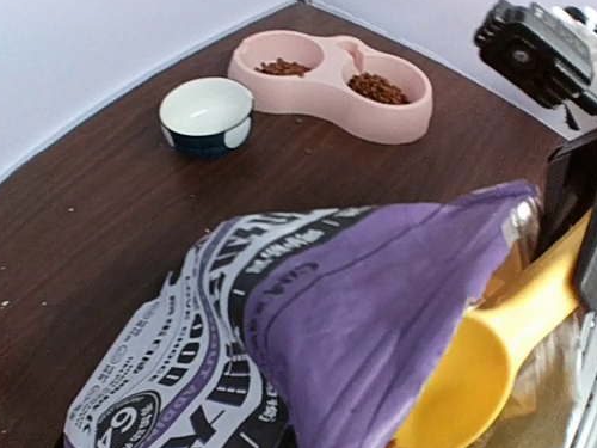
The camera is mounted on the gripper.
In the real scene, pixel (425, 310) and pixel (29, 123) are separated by 59.3 cm, point to point.
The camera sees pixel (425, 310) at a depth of 7.8 cm.
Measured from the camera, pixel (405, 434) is 12.8 cm away.
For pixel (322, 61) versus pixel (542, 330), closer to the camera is pixel (542, 330).
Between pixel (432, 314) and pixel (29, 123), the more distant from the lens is pixel (29, 123).
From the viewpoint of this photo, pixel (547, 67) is 14.3 cm away.
